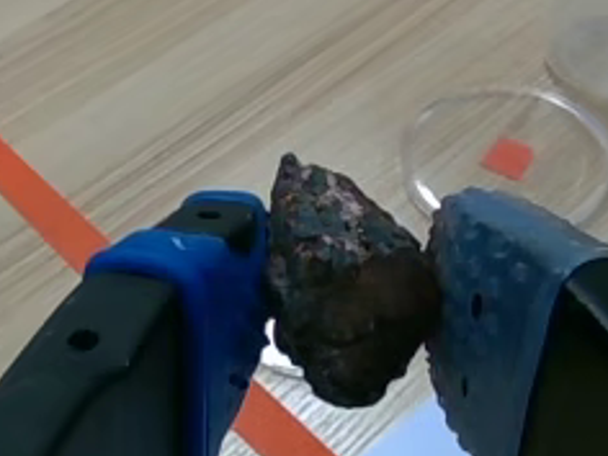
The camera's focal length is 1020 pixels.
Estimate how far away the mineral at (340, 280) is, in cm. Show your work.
Real size ≈ 2.3 cm
Edges: (269, 280), (436, 280)
Size in the image = 436 - 269 = 167 px
Depth = focal length * real size / size in the image = 1020 * 2.3 / 167 = 14.0 cm
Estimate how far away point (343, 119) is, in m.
0.477
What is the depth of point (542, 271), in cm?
11.2
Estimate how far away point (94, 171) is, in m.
0.472
